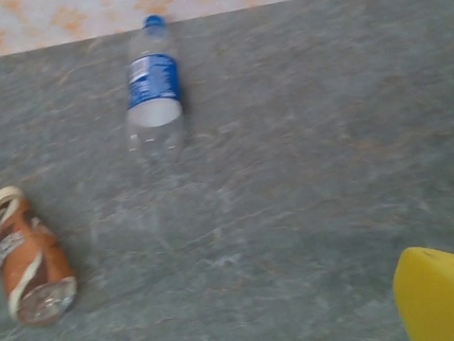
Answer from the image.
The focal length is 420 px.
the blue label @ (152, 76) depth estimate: 49.6 cm.
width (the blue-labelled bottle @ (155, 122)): 6.1 cm.
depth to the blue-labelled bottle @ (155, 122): 47.1 cm.
